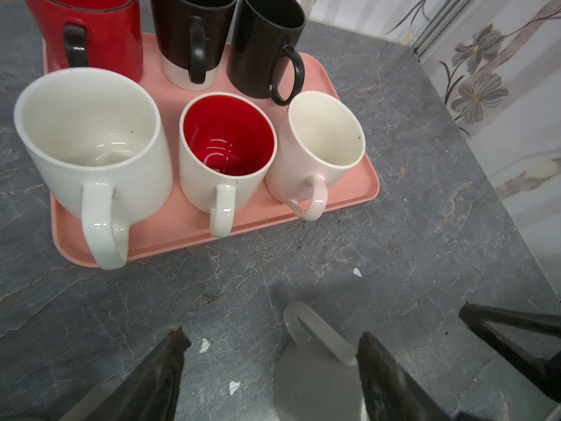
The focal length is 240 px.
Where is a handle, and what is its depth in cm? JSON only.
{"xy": [106, 237], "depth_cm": 15.1}
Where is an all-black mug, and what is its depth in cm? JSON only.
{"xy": [264, 56], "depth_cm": 28.9}
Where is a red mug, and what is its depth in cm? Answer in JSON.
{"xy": [92, 34], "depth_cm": 20.0}
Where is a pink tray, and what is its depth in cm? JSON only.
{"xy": [176, 228], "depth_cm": 23.3}
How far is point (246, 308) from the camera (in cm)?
23.1
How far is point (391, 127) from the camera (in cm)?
44.5
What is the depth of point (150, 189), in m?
0.189
